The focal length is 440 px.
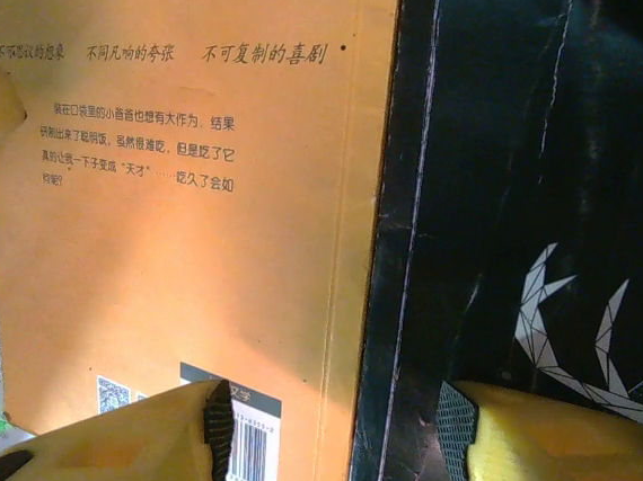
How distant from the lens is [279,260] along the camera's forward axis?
10.6 centimetres

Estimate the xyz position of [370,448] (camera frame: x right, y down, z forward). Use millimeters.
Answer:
(12, 50, 105)

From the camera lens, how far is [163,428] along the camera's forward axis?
2.79 inches

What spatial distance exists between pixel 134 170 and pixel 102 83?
0.084 ft

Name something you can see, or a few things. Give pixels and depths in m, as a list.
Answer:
- black book (534, 186): 0.078 m

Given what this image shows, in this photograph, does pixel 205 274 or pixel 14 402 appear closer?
pixel 205 274

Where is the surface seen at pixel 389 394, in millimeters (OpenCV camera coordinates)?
(16, 35, 100)

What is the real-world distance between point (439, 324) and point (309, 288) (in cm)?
3.1

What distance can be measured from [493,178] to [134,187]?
94 millimetres

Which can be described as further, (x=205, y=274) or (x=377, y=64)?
(x=205, y=274)

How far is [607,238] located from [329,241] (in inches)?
2.11

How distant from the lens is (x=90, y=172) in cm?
13.0

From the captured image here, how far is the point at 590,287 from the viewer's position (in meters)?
0.076

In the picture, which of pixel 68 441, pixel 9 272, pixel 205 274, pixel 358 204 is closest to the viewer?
pixel 68 441

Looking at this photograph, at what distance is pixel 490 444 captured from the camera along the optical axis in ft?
0.233

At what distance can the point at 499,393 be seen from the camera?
8.0 centimetres

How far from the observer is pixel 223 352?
11.9cm

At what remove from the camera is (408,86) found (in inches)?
3.34
